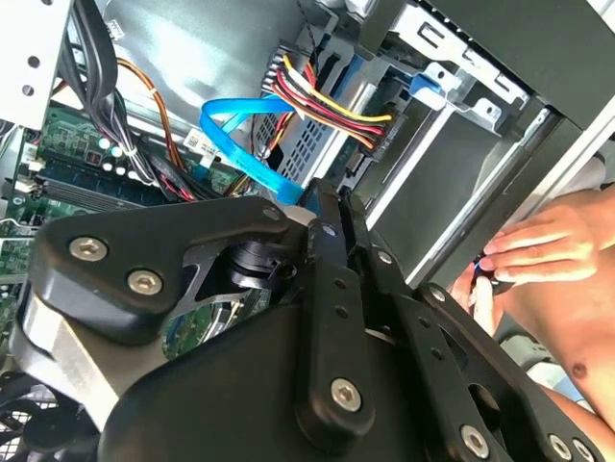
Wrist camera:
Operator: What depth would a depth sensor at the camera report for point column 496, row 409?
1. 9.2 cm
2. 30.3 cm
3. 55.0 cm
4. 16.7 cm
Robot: 1. 9.2 cm
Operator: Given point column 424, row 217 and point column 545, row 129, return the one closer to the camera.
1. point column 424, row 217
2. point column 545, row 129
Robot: 2. point column 545, row 129
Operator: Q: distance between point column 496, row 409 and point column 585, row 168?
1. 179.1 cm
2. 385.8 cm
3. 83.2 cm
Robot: 3. 83.2 cm
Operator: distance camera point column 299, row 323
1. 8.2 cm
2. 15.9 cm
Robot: 1. 8.2 cm
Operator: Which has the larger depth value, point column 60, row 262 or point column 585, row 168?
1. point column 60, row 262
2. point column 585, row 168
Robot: 2. point column 585, row 168
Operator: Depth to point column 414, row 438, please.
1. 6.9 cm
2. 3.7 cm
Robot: 1. 6.9 cm
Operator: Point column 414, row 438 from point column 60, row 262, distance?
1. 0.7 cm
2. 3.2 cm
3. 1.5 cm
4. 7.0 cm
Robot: 4. 7.0 cm
